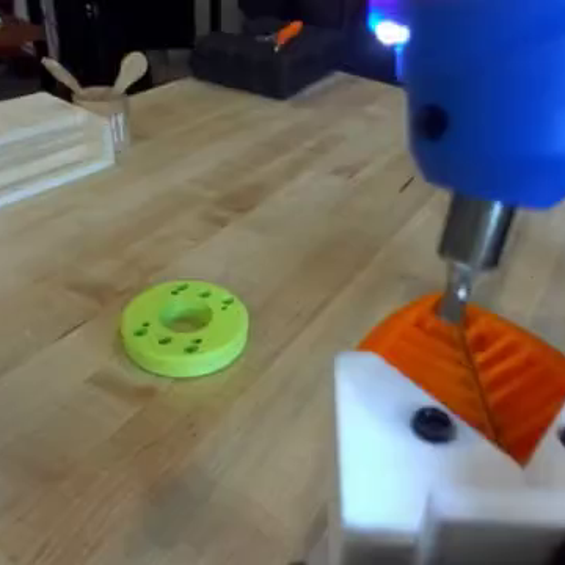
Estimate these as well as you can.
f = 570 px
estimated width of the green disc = 87 millimetres
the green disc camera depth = 422 millimetres
